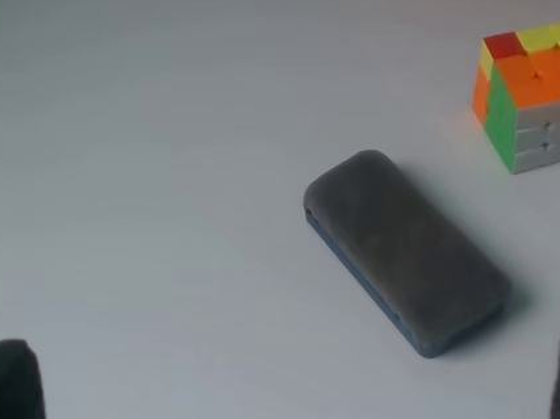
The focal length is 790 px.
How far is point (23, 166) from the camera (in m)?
0.50
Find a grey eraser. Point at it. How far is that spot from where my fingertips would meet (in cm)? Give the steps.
Where the fingertips would meet: pixel (284, 363), depth ≈ 12.4 cm
Grey eraser: pixel (406, 250), depth ≈ 40.5 cm
Forward = object depth - fingertip depth = 40.5 - 12.4 = 28.1 cm
Right of the fingertips ≈ 7.0 cm
Down from the fingertips ≈ 1.1 cm
Total distance = √(forward² + right² + down²) = √(28.1² + 7.0² + 1.1²) = 29.0 cm
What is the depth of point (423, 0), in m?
0.55
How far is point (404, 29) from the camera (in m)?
0.54
